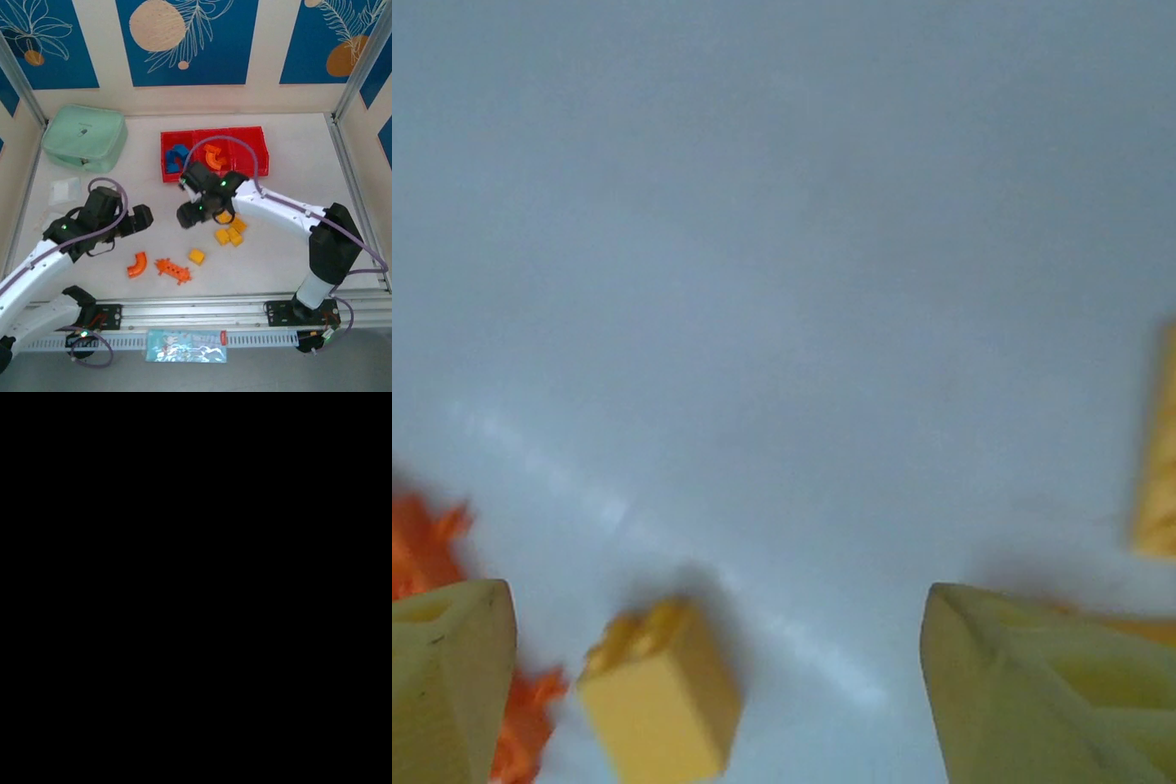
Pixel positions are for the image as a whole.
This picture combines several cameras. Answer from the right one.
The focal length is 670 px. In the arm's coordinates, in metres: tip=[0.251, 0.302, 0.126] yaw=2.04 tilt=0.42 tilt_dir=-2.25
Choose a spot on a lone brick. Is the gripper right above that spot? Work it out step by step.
Lone brick: at (664, 704)
Going straight down, the gripper lands at: (782, 455)
Gap right in the image ≈ -0.029 m
Gap up in the image ≈ -0.065 m
Image right, in the arm's axes = (cos(yaw), sin(yaw)) = (cos(2.04), sin(2.04)) = (-0.452, 0.892)
Image up, in the arm's axes = (-sin(yaw), cos(yaw)) = (-0.892, -0.452)
Move = gap right * image right + gap up * image up = -0.029 * (-0.452, 0.892) + (-0.065) * (-0.892, -0.452) = (0.071, 0.004) m
Target = tip + move = (0.251, 0.302) + (0.071, 0.004) = (0.322, 0.306) m
Length of the move = sqrt(0.071^2 + 0.004^2) = 0.071 m
Lined up (within 0.02 m)? 0.071 >= 0.02, so no
